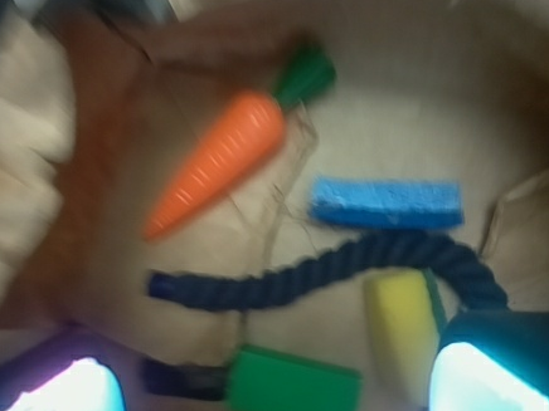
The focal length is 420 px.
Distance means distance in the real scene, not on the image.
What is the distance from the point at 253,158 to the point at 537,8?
0.411 feet

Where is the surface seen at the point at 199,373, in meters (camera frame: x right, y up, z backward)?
(-0.038, -0.085, -0.205)

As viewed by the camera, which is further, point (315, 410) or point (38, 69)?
point (315, 410)

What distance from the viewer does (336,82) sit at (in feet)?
0.68

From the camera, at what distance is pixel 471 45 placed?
17.8cm

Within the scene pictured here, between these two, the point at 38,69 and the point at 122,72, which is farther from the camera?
the point at 122,72

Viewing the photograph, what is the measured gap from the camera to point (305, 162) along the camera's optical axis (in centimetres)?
21.2

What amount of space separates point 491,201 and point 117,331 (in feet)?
0.66

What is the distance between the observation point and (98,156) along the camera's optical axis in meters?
0.21

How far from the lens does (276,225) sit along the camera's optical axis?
0.697 feet

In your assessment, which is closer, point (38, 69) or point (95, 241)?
point (38, 69)

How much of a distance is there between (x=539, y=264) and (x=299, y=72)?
0.15 meters

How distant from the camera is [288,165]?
21.3cm

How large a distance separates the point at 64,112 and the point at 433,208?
0.491 ft

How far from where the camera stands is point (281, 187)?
21.2 centimetres

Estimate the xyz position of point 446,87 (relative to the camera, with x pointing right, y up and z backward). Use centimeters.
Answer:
(8.2, 5.6, -19.8)

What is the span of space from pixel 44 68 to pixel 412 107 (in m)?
0.16

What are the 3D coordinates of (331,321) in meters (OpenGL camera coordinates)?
(0.028, -0.057, -0.206)

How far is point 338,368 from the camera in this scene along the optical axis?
20.0 cm

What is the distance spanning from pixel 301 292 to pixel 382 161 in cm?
7.6

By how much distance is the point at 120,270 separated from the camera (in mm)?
217
